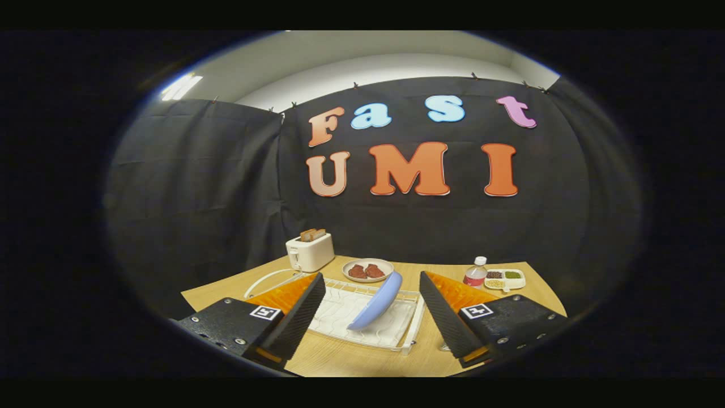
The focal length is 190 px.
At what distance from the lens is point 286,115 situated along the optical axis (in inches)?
38.89

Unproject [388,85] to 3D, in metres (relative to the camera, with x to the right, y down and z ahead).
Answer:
(0.102, -0.718, 0.711)

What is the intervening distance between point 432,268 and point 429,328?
34.6cm

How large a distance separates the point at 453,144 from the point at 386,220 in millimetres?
476

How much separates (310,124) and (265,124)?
32.3 centimetres

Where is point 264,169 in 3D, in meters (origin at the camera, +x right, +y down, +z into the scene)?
(-0.614, -0.286, 0.962)

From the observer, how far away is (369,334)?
1.092ft

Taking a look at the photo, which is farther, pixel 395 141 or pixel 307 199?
pixel 307 199

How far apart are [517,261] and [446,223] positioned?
0.408 metres

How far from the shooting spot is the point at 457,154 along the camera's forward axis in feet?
2.136

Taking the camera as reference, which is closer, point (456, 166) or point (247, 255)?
point (456, 166)

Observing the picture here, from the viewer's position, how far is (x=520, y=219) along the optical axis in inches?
22.52

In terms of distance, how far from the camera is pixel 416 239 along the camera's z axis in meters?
0.764

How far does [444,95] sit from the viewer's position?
0.621m

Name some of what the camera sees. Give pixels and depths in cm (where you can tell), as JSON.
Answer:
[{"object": "toaster", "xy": [309, 252], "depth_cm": 63.1}, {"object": "table", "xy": [340, 357]}, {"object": "dish rack", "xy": [333, 318], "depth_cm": 39.1}]

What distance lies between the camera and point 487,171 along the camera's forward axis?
61.0 cm

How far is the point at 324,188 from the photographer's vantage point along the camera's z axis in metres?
0.924

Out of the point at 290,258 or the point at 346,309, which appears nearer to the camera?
the point at 346,309
